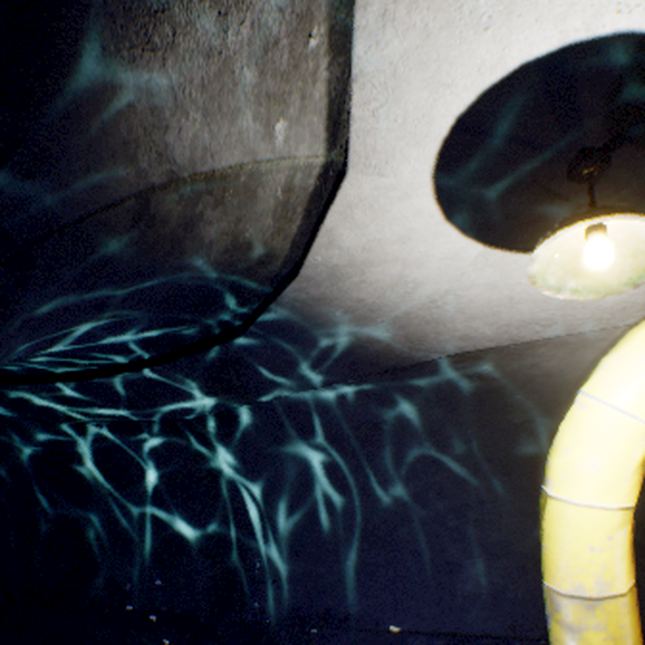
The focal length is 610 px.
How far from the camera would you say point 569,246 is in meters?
2.64

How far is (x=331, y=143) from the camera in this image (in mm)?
2878

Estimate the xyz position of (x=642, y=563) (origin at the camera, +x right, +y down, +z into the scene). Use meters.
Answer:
(2.19, 1.70, 4.39)

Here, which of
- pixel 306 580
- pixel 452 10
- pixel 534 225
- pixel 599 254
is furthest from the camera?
pixel 306 580

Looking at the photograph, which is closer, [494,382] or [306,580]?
[494,382]

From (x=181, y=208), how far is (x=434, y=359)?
216 centimetres

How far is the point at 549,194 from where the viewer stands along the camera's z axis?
9.69 ft

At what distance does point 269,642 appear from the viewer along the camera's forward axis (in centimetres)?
560

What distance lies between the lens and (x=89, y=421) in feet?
18.3

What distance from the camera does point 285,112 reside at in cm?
269

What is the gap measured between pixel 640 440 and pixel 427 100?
6.15 ft

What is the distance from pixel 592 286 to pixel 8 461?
605cm

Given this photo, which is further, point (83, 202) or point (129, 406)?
point (129, 406)

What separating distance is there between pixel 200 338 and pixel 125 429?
1993 mm

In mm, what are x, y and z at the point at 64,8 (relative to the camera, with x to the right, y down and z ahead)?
(-829, -973, 2025)

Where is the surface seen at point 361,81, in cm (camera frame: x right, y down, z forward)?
(12, -87, 252)

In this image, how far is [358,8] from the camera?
2.29 metres

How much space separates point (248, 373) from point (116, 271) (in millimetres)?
1713

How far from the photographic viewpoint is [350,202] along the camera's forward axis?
303cm

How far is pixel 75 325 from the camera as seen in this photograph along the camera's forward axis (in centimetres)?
336

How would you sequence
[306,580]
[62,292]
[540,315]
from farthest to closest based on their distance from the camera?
1. [306,580]
2. [540,315]
3. [62,292]

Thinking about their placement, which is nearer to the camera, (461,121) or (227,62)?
(227,62)

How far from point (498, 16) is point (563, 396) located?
2.68 m
